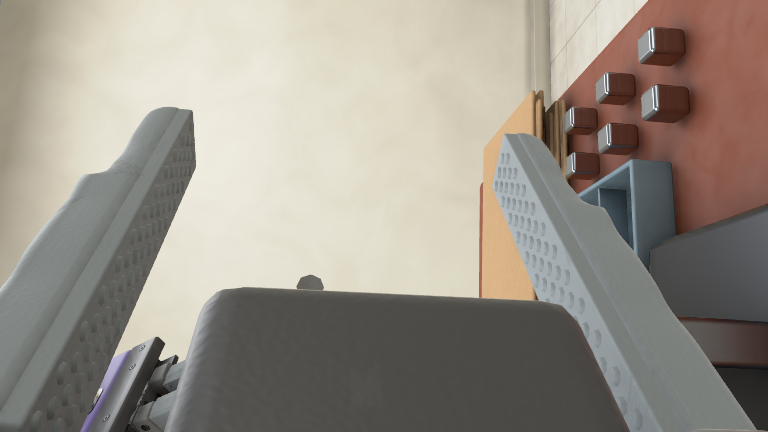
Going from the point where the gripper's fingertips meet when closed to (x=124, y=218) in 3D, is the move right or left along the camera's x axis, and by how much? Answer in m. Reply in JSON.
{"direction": "left", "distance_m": 0.038}

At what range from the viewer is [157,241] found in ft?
0.424

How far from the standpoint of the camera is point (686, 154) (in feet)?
1.596

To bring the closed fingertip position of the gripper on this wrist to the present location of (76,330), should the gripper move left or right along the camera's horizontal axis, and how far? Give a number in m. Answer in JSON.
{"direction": "left", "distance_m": 0.035}

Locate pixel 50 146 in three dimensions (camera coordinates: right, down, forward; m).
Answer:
(-1.445, -0.301, 2.702)

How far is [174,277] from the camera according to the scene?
2.629 meters

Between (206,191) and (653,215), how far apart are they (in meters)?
2.446

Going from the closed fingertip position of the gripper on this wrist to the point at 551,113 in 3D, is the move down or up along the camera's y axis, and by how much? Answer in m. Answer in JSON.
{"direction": "up", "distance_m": 0.103}

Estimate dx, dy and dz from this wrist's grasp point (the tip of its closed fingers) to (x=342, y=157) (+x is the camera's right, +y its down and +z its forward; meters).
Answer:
(-0.179, -0.247, 2.660)

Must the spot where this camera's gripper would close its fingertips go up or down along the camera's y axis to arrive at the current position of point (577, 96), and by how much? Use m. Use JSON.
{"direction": "up", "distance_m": 0.119}

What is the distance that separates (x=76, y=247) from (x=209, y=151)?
9.117 feet

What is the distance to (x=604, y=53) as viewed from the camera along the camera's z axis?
64.8 cm

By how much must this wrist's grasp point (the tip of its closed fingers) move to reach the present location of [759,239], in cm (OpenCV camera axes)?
(22.5, 3.1, 19.0)

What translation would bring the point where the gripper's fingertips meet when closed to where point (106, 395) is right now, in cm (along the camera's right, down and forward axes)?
(-14.8, 11.9, 18.5)

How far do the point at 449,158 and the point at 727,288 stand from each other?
251.8 cm

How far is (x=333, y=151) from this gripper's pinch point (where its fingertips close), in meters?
2.686

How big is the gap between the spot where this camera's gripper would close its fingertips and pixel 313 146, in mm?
2693

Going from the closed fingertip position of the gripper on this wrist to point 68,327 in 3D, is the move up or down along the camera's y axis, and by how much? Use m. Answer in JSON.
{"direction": "down", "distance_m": 0.034}

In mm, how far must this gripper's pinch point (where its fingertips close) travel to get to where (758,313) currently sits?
299

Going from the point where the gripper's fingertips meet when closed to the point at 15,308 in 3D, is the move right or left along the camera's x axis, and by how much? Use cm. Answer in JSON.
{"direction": "left", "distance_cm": 4.4}
